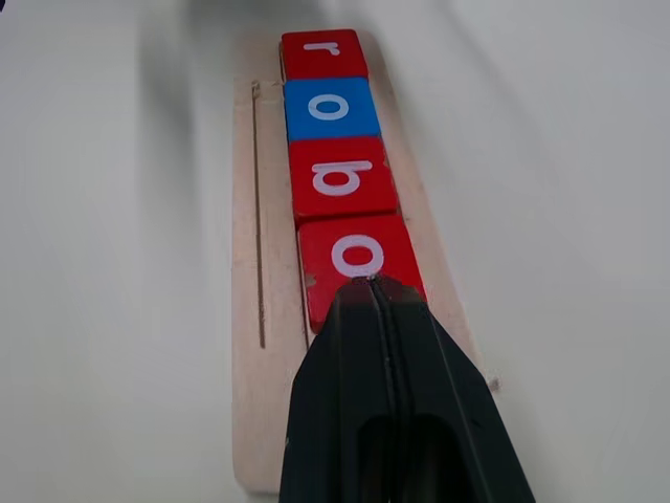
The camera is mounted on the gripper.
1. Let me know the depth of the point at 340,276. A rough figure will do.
About 11 centimetres.
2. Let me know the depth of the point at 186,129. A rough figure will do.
About 16 centimetres.
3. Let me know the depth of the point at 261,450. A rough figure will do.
About 10 centimetres.
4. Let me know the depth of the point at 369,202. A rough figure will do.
About 13 centimetres.
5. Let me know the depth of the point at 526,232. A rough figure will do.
About 14 centimetres.
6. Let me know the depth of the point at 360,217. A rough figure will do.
About 12 centimetres.
